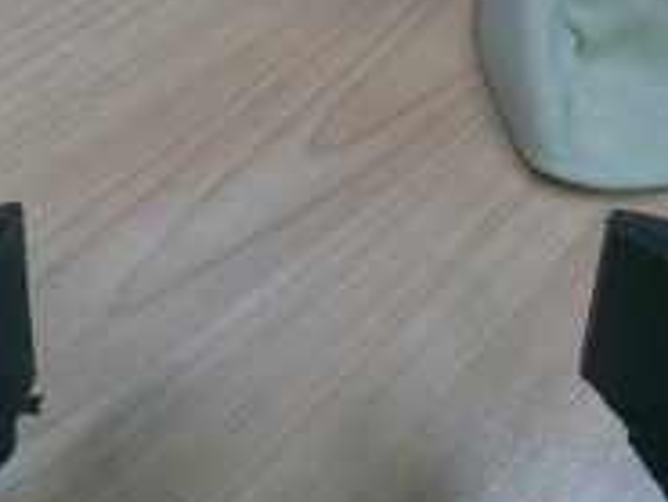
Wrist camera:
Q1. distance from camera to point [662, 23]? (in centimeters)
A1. The camera is 18.8 centimeters from point [662, 23].

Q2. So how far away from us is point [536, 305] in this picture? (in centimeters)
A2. 14.1 centimeters from the camera.

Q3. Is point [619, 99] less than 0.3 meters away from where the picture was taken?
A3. yes

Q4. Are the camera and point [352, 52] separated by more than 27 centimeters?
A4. no

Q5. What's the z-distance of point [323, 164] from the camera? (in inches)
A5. About 5.8 inches from the camera.

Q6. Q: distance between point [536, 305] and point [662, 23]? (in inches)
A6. Approximately 3.4 inches.

